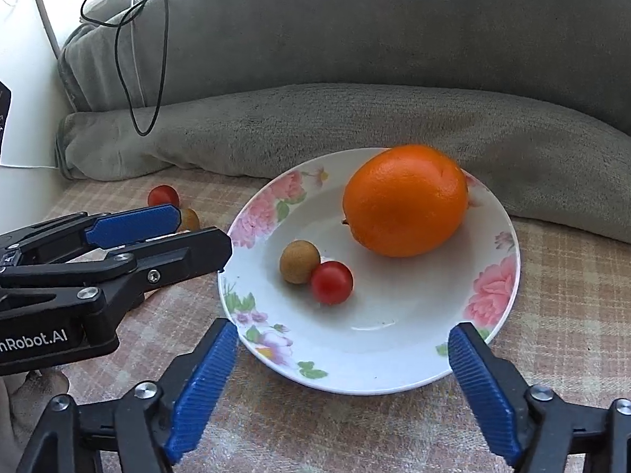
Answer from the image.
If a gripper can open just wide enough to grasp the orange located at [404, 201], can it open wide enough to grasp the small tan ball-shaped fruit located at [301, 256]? yes
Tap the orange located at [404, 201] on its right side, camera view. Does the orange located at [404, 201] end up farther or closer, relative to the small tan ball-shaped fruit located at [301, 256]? closer
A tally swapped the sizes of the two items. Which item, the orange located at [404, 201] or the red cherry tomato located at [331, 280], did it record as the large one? the red cherry tomato
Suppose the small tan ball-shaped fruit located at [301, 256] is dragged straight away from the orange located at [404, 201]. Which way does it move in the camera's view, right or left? left
